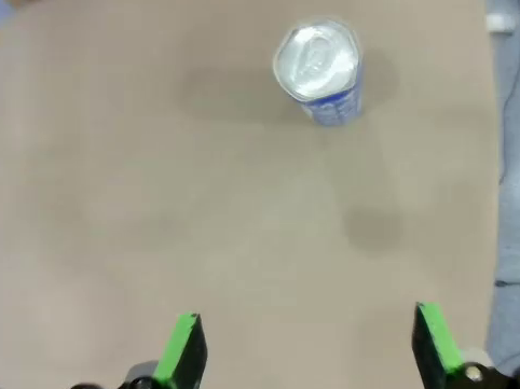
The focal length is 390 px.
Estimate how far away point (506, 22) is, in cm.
103.6
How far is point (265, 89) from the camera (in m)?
0.35
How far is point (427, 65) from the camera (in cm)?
31.7
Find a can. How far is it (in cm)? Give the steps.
Pixel: (316, 66)
Opposite edges: (274, 72), (360, 72)
Apparent size = 360 − 274 = 86 px
Physical size ≈ 5.2 cm
Distance from the camera = focal length × physical size ÷ apparent size = 390 × 5.2 ÷ 86 = 23.6 cm
